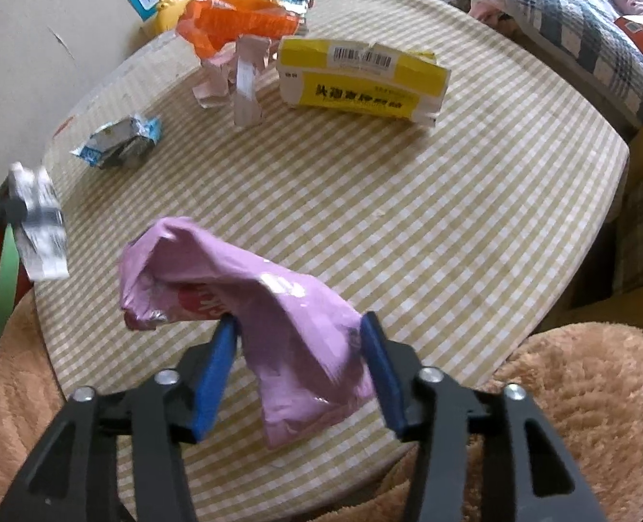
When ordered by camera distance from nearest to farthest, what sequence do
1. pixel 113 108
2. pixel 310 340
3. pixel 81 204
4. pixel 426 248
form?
1. pixel 310 340
2. pixel 426 248
3. pixel 81 204
4. pixel 113 108

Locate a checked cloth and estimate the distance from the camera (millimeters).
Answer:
[398,212], 169 millimeters

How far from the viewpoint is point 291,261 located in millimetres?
170

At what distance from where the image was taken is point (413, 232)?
6.47 inches

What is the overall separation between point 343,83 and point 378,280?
13.1 cm

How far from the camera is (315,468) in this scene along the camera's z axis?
130mm

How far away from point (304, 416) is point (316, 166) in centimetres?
14.6

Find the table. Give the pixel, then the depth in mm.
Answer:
(318, 206), 177 mm

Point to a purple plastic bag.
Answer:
(248, 298)

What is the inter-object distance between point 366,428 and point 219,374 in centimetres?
8.8

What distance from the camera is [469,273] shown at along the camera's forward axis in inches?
5.94

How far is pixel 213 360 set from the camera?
0.280 feet

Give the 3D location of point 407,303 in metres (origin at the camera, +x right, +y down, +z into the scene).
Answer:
(0.046, 0.023, 0.153)

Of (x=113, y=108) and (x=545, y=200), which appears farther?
(x=113, y=108)

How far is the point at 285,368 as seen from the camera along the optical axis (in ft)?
0.36

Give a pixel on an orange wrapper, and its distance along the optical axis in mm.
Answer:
[239,20], 182 mm

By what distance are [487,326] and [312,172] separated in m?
0.14

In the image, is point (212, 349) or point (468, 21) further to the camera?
point (468, 21)

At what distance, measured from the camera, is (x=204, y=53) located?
0.751 feet

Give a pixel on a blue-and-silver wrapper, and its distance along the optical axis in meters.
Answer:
(120, 141), 0.191 meters

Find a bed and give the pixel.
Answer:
(567, 4)

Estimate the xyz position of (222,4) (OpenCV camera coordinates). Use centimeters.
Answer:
(-7.5, -20.5, 16.2)

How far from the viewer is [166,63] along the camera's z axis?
259mm
